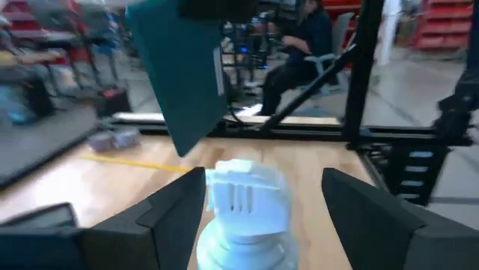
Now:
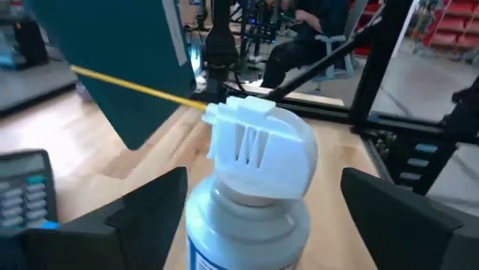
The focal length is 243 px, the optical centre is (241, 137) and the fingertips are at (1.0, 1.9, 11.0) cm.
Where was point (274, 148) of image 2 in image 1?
[258, 197]
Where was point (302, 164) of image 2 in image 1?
[280, 206]
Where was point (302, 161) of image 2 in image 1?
[280, 203]
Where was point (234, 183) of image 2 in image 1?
[233, 227]
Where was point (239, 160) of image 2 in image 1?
[234, 210]
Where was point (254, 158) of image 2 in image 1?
[245, 206]
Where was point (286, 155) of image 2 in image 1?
[267, 200]
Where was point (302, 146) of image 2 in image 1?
[278, 192]
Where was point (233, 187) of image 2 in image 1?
[232, 231]
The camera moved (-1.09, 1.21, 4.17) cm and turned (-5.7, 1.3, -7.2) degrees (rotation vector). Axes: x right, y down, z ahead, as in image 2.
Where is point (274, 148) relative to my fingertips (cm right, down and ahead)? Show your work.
Match in image 1: (258, 197)
Lens distortion: small
With the camera's turn undone = (258, 197) rotated by (5.7, -1.3, 7.2) degrees = (246, 173)
Parallax in x = 246 - 274 = -28 px
Pixels from centre = 246 - 241 = 5 px
Depth = (focal length * move right - pixels from centre * move ahead) / parallax = (243 * (-1.09) - 5 * 4.17) / (-28) = (-264.87 - 20.85) / (-28) = -285.72 / (-28) = 10.2 cm
Right of the camera = (x - centre x) * depth / focal length = (274 - 241) * 10.2 / 243 = 1.4 cm
Down from the camera = (y - centre y) * depth / focal length = (148 - 137) * 10.2 / 243 = 0.5 cm
From the fingertips = (right, down, depth) - fingertips = (1.4, 0.5, 10.2) - (1.0, 1.9, 11.0) = (0.4, -1.4, -0.8) cm
Would closing now pinch that exact spot? maybe
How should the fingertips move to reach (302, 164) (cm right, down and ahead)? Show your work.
Match in image 1: (280, 206)
Lens distortion: small
With the camera's turn undone = (280, 206) rotated by (5.7, -1.3, 7.2) degrees = (266, 184)
Parallax in x = 266 - 302 = -36 px
Pixels from centre = 266 - 241 = 25 px
Depth = (focal length * move right - pixels from centre * move ahead) / parallax = (243 * (-1.09) - 25 * 4.17) / (-36) = (-264.87 - 104.25) / (-36) = -369.12 / (-36) = 10.3 cm
Right of the camera = (x - centre x) * depth / focal length = (302 - 241) * 10.3 / 243 = 2.6 cm
Down from the camera = (y - centre y) * depth / focal length = (164 - 137) * 10.3 / 243 = 1.1 cm
From the fingertips = (right, down, depth) - fingertips = (2.6, 1.1, 10.3) - (1.0, 1.9, 11.0) = (1.6, -0.8, -0.7) cm
Would closing now pinch that exact spot? yes
